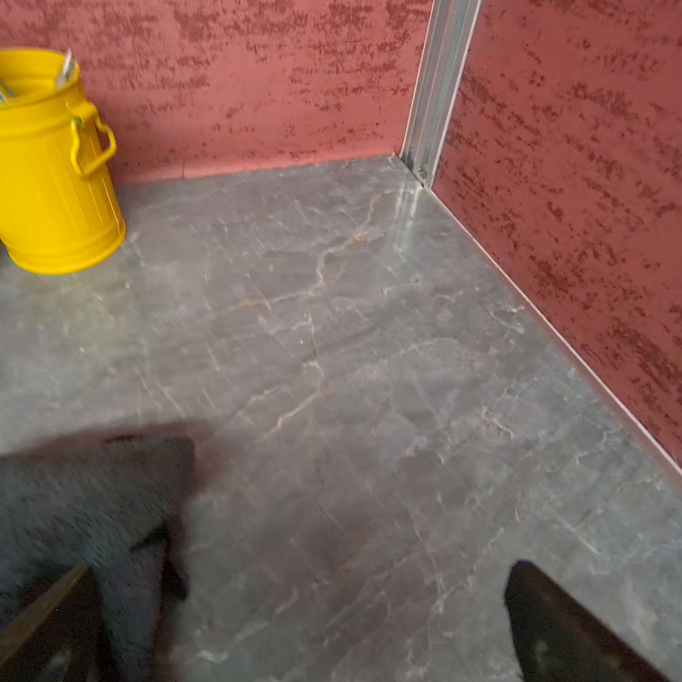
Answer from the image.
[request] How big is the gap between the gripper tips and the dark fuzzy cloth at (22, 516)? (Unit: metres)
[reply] ~0.114 meters
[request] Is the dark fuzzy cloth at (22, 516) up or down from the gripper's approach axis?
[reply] down
